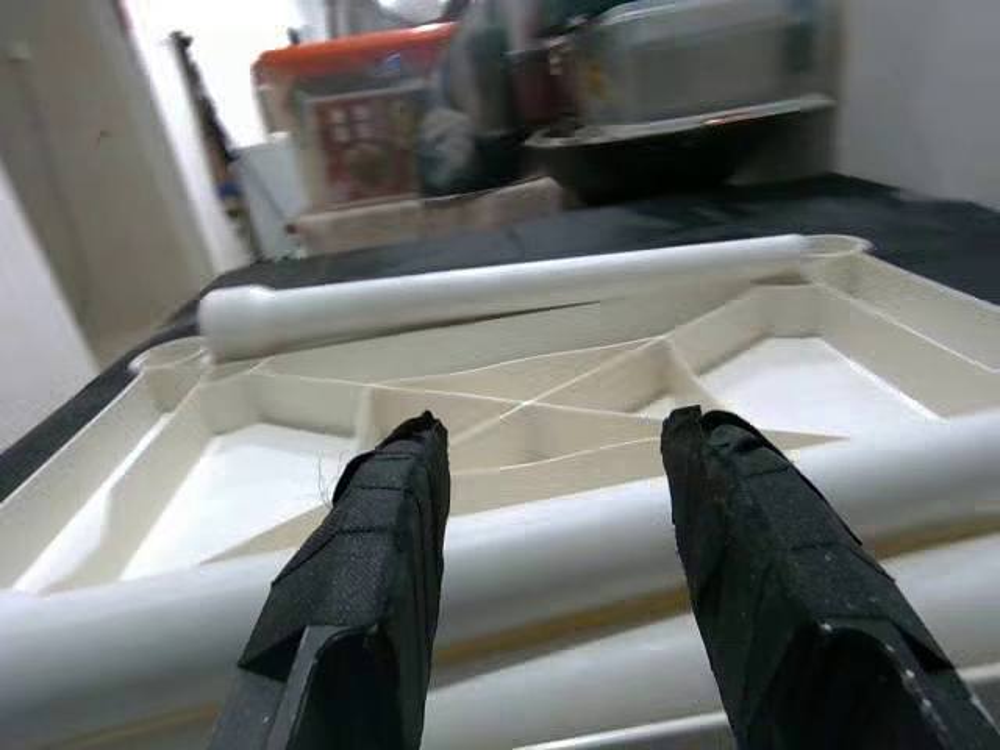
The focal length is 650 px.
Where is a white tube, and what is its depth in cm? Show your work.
Position in the image: (247, 321)
Edges: (201, 327), (803, 256)
Size in the image = √((803 − 201)² + (327 − 256)²) = 606 px
Real size ≈ 38.1 cm
Depth = focal length × real size / size in the image = 650 × 38.1 / 606 = 40.9 cm
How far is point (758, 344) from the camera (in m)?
0.383
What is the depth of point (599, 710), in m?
0.145
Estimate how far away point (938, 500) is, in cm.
17.4
